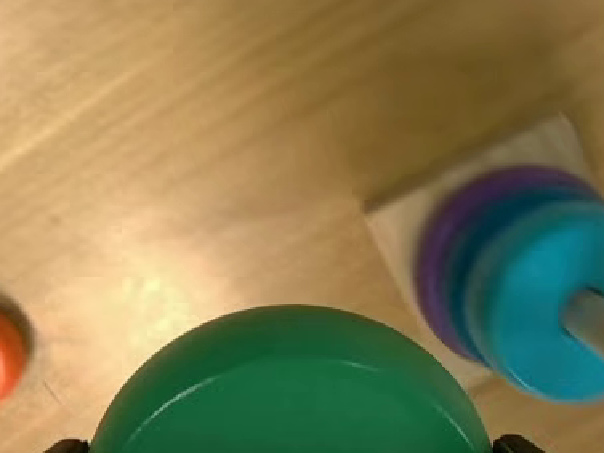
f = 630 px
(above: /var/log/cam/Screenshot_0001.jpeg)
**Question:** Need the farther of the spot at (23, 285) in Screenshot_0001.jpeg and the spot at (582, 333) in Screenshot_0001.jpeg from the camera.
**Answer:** the spot at (23, 285) in Screenshot_0001.jpeg

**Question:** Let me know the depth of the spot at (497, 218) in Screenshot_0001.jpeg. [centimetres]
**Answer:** 20.2 cm

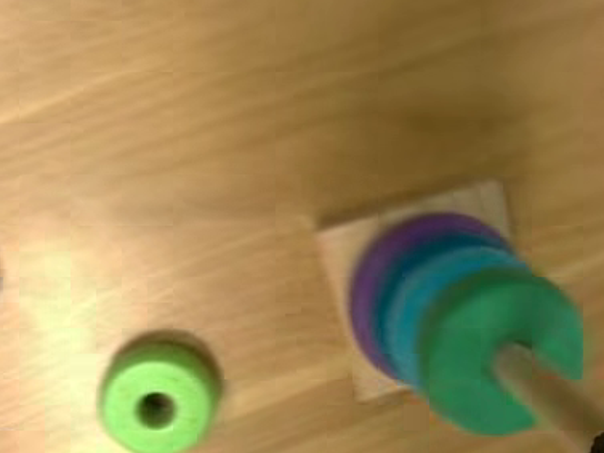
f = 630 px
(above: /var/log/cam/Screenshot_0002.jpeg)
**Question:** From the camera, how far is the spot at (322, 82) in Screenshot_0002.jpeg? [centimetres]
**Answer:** 27.9 cm

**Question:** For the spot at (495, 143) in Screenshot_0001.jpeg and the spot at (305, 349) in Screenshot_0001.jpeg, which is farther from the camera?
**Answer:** the spot at (495, 143) in Screenshot_0001.jpeg

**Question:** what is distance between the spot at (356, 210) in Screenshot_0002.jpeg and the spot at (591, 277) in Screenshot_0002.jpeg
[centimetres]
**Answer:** 12.6 cm

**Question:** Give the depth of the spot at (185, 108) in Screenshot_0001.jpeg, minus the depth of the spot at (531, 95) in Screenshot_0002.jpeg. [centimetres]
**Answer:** -5.3 cm

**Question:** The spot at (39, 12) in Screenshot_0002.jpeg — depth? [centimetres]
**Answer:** 25.6 cm

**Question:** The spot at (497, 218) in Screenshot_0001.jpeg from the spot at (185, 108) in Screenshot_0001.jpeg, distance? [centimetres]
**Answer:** 12.1 cm

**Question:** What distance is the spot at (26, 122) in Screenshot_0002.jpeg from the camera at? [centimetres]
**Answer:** 26.4 cm

